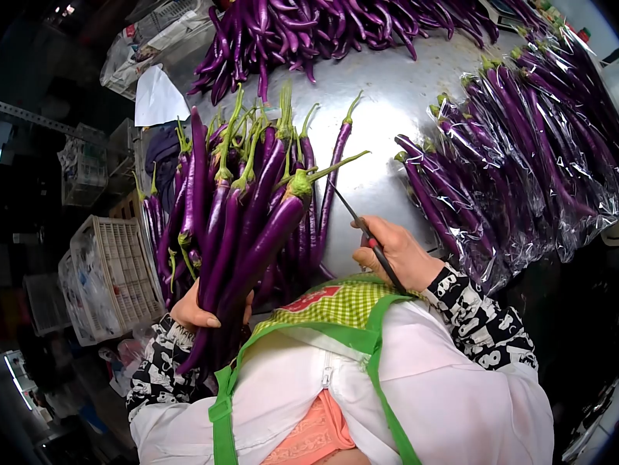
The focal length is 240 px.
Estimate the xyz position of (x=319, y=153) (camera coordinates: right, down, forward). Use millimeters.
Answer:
(24, -190, 558)

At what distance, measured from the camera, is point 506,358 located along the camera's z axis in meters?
0.198

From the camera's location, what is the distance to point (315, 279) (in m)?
0.501

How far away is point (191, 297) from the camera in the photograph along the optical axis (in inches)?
12.07

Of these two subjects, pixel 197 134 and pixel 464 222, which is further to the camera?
pixel 464 222

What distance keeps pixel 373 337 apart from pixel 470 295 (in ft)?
0.661

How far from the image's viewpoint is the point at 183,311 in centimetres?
28.7

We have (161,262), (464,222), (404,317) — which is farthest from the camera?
(161,262)

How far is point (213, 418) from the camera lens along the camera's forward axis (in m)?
0.166

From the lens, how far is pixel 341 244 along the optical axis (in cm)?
54.6

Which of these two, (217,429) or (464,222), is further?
(464,222)

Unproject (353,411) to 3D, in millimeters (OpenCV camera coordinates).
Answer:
(33, 136, 141)

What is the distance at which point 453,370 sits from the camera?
145 millimetres

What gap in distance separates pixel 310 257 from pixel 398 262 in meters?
0.225

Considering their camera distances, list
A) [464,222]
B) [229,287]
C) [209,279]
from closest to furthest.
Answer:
[229,287] < [209,279] < [464,222]

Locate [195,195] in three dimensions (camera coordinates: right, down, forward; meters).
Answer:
(-0.197, -0.064, 0.377)

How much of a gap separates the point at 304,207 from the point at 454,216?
339 millimetres

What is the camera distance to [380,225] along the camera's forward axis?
0.312 m

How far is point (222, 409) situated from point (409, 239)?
0.305 m

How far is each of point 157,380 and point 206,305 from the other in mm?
176

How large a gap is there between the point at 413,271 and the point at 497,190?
0.275 m

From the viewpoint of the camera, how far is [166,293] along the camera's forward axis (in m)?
0.599

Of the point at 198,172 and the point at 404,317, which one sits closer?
the point at 404,317
